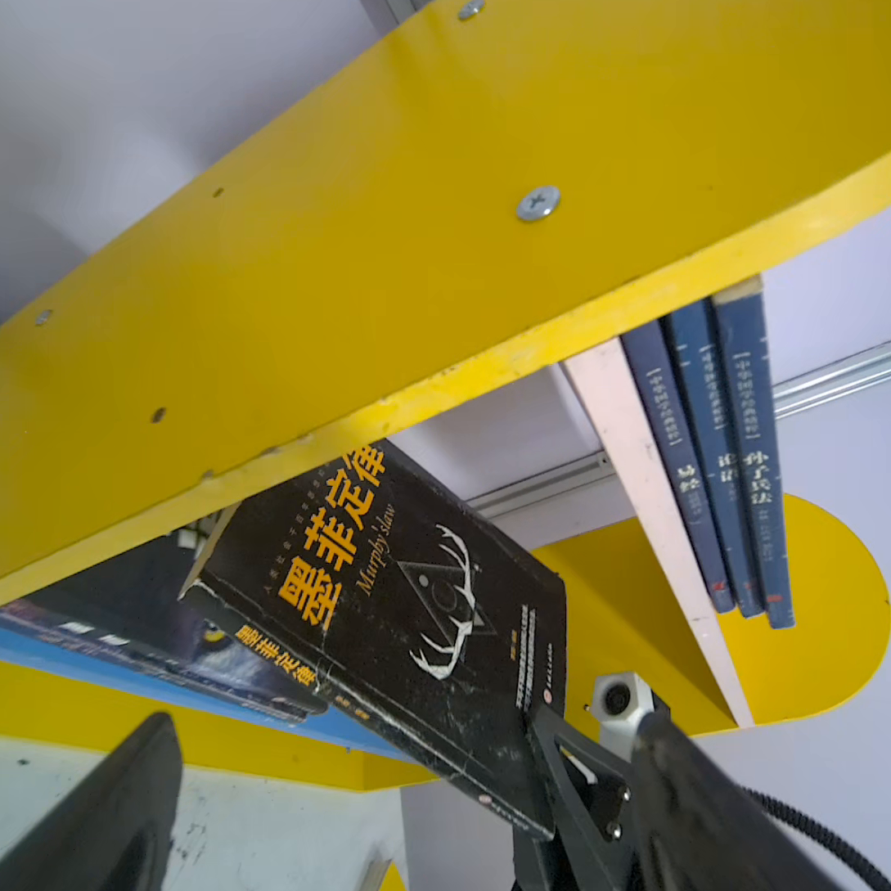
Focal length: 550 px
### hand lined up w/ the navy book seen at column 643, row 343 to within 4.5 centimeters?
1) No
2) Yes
1

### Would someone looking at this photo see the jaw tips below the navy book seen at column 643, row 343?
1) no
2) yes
2

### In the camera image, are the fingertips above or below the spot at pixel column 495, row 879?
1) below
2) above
2

